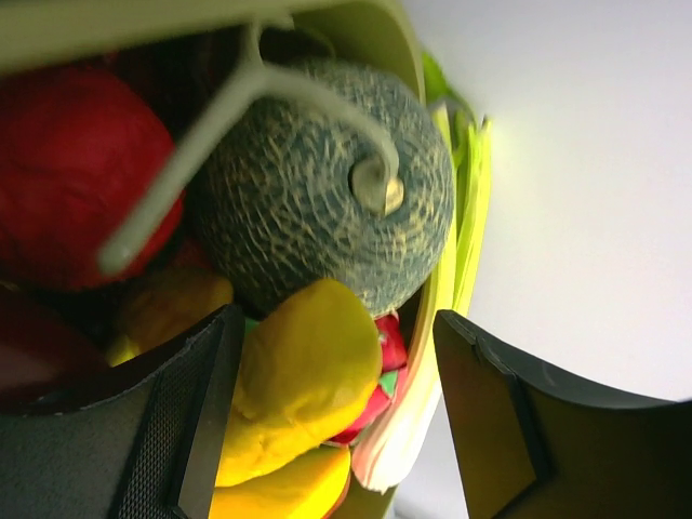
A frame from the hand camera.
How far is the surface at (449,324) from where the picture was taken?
about 12.5 centimeters

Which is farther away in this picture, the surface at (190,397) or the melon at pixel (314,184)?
the melon at pixel (314,184)

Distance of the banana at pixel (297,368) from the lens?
about 13.1 centimeters

